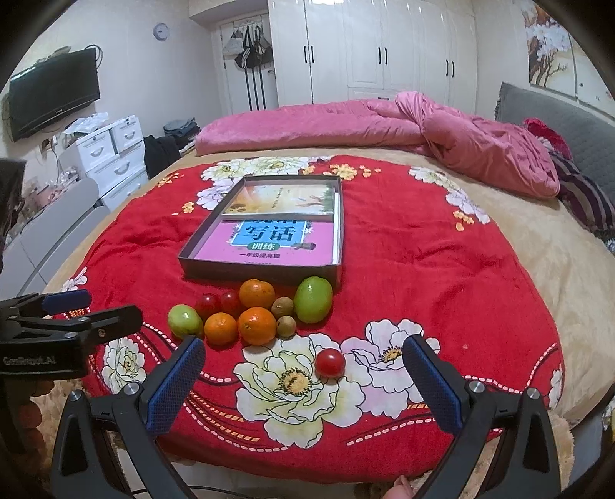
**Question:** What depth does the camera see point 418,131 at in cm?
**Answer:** approx. 70.8 cm

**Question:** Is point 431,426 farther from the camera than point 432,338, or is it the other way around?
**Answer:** point 432,338

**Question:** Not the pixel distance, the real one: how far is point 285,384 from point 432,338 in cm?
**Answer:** approx. 16.2 cm

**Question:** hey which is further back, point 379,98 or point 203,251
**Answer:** point 379,98

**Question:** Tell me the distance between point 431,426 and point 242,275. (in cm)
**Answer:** approx. 28.1 cm

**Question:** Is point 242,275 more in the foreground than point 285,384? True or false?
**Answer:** false

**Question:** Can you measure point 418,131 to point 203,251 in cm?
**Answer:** approx. 84.4 cm

